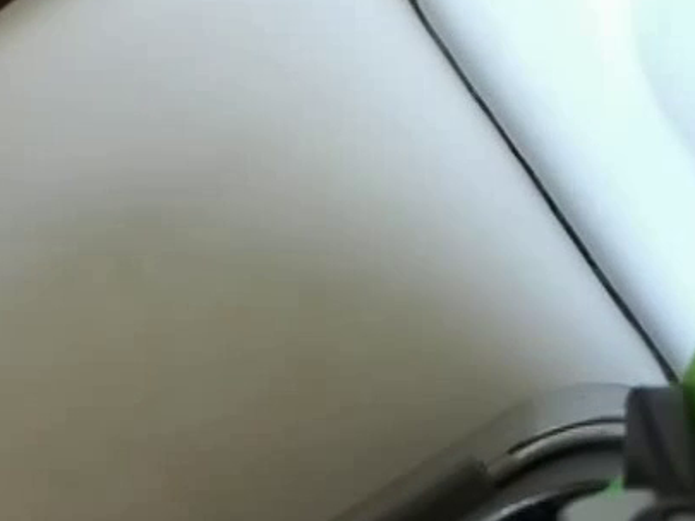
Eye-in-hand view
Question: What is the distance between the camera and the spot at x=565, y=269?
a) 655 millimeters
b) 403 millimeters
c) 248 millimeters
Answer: b

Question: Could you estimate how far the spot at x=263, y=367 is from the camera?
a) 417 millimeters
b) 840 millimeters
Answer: a

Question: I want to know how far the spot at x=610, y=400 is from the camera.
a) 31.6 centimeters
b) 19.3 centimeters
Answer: a

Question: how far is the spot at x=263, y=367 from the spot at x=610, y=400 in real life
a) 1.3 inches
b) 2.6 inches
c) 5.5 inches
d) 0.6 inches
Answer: c

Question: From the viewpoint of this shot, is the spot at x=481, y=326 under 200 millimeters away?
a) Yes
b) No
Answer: b

